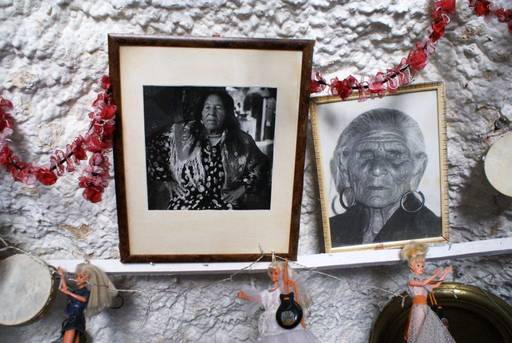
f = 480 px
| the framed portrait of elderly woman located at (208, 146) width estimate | 0.39 m |
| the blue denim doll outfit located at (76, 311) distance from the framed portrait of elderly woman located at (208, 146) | 0.44 m |
